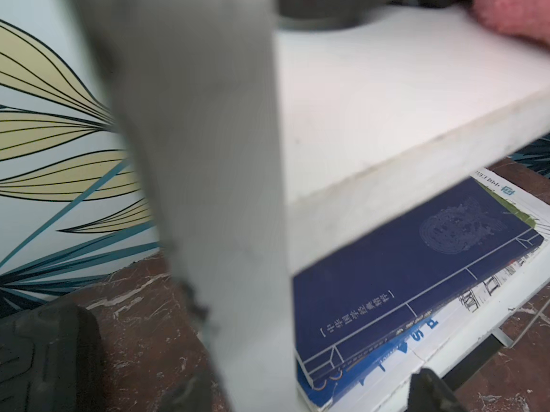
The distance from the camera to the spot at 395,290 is 7.3 inches.
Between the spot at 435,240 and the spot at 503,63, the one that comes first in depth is the spot at 503,63.
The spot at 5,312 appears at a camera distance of 18.0 inches.
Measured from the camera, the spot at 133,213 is 18.8 inches away.
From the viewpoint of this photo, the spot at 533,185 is 21.6 inches away.
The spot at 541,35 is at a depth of 2.9 inches.
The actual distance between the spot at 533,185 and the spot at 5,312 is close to 33.4 inches.
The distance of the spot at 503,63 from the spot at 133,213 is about 18.9 inches.
